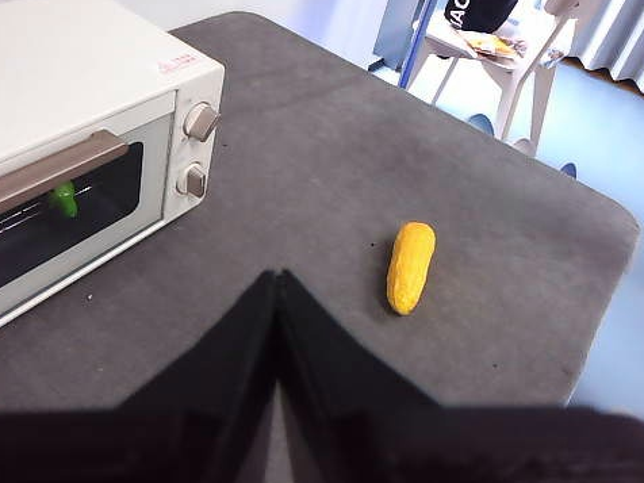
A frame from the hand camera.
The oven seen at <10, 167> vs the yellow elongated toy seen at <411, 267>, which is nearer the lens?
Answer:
the oven
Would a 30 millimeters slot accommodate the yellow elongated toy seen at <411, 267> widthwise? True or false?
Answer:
false
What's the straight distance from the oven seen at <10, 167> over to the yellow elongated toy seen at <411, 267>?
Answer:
approximately 0.420 meters
